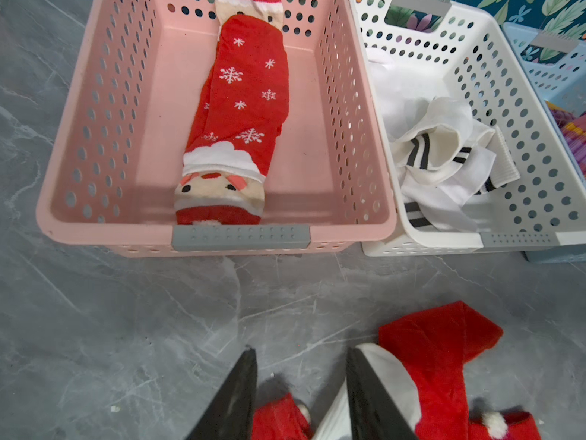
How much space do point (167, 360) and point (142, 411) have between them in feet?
0.10

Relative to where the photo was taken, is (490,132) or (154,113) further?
(490,132)

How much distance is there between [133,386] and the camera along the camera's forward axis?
0.598ft

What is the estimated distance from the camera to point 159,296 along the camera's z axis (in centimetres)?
20.6

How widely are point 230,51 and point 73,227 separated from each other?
241 millimetres

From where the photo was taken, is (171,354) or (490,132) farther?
(490,132)

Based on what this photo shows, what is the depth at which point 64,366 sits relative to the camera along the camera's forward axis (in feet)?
0.59

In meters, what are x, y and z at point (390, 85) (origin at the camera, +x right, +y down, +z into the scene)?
(0.137, -0.175, 0.340)

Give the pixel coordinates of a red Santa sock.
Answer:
(239, 111)

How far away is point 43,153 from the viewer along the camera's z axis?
23.2 cm

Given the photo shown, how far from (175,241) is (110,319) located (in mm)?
106

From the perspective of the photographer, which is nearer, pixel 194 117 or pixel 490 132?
pixel 194 117

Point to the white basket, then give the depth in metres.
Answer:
(541,160), 0.256 metres

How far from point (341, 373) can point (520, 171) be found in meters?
0.29

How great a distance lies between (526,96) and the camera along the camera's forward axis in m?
0.27

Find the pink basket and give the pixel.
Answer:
(88,150)

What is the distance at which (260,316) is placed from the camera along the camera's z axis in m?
0.21

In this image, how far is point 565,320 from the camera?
0.27 metres

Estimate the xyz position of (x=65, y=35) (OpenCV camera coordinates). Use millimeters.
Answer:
(-244, -186, 283)

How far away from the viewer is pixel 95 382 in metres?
0.18
